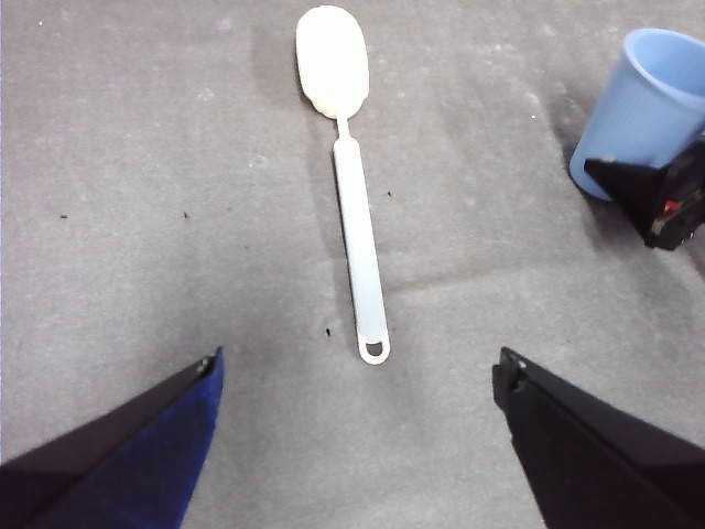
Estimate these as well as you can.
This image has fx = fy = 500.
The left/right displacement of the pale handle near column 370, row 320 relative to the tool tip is 0.6 cm right.
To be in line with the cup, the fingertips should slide 19.5 cm right.
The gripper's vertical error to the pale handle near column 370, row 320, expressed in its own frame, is 6.9 cm down.
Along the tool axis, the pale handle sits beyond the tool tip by 16.4 cm.
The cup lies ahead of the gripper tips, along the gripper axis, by 23.8 cm.
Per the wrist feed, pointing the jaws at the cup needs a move up.
